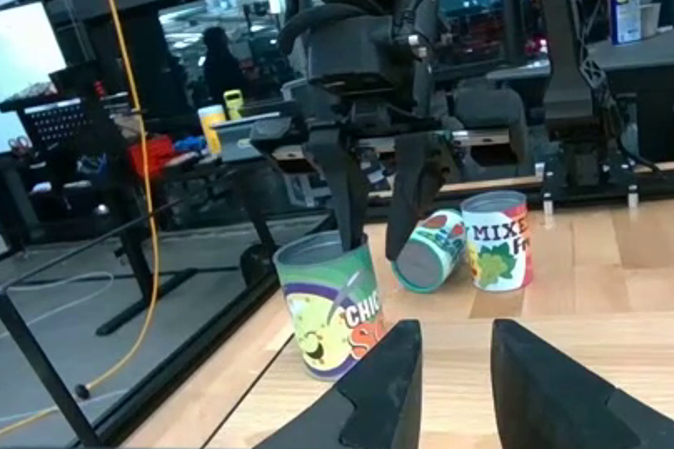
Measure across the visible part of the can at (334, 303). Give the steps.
Physical span ≈ 5.8 cm
Endpoints: (291, 316), (377, 292)
Span in pixels = sqrt((377 - 291)^2 + (316 - 292)^2) = 89 px
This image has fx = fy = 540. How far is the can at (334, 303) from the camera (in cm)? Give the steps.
Distance = focal length * physical span / span in pixels = 540 * 5.8 / 89 = 35.2 cm
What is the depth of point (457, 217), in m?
0.587
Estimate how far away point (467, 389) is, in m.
0.325
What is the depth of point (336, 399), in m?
0.071
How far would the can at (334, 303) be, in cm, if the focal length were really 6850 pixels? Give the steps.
Distance = focal length * physical span / span in pixels = 6850 * 5.8 / 89 = 446.4 cm
